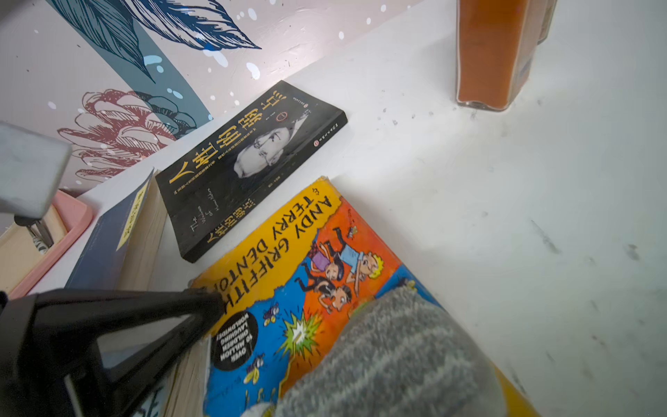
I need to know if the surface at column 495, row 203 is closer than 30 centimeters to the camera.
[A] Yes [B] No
[A] Yes

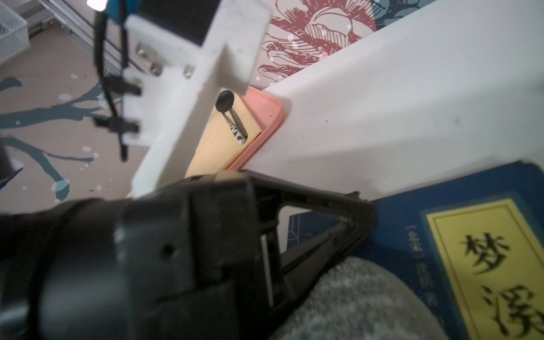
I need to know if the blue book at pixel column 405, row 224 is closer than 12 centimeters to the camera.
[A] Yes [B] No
[A] Yes

